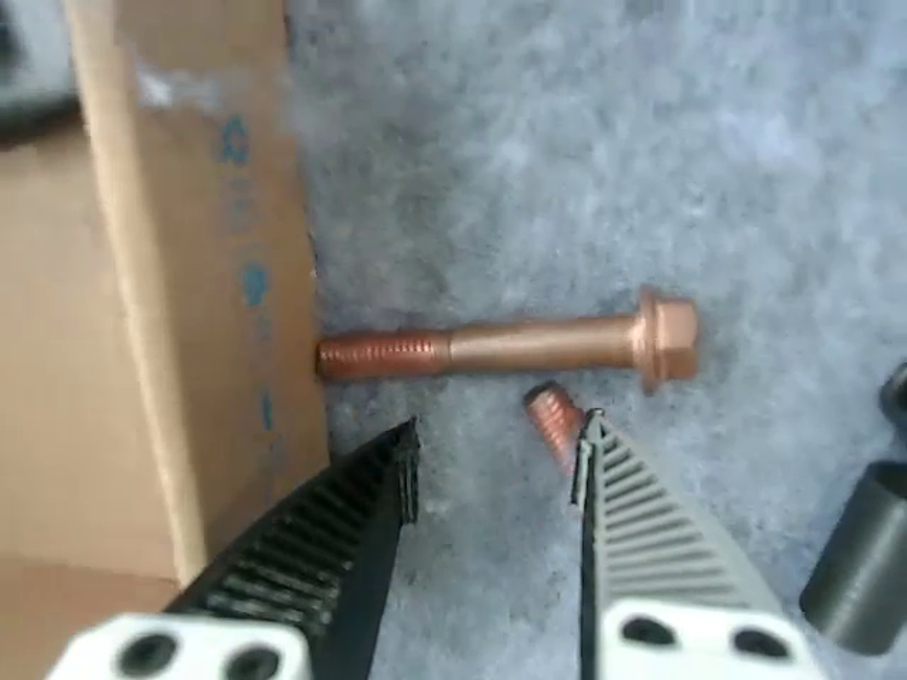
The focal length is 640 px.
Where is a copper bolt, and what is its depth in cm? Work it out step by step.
Pixel: (509, 346)
Opposite edges: (376, 332), (698, 339)
Size in the image = √((698 - 376)² + (339 - 332)²) = 322 px
Physical size ≈ 6.2 cm
Distance from the camera = focal length · physical size / size in the image = 640 · 6.2 / 322 = 12.3 cm
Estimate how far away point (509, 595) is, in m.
0.155
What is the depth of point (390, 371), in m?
0.132
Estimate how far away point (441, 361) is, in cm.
12.8
